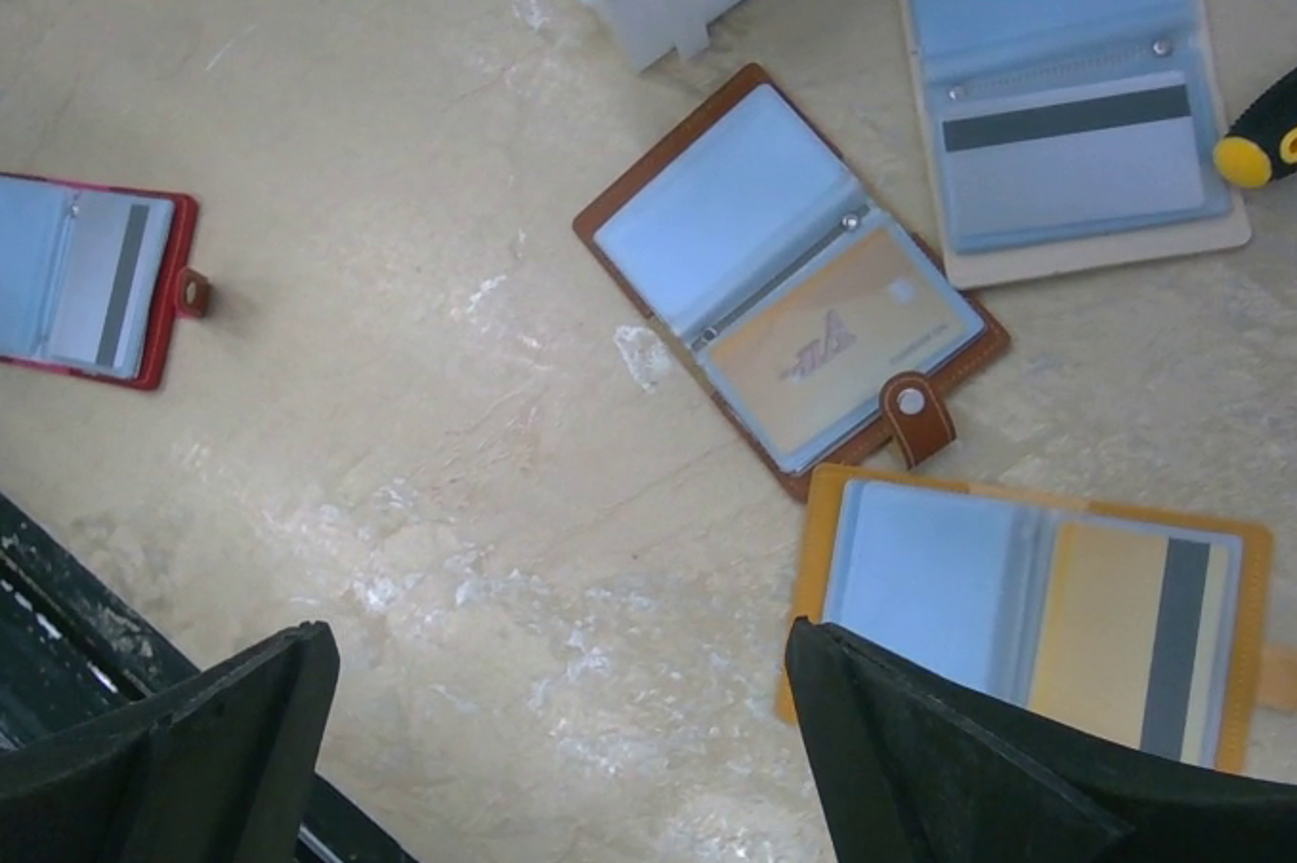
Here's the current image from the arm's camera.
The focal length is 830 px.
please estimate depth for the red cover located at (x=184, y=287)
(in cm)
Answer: 38.7 centimetres
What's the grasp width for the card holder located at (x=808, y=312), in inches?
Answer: 3.9 inches
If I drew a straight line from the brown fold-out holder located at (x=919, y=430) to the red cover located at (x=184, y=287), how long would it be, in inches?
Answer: 12.9 inches
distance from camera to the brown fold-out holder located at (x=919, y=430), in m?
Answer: 0.308 metres
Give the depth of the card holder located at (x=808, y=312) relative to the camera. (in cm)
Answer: 33.4 centimetres
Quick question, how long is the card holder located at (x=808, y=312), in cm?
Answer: 17.2 centimetres
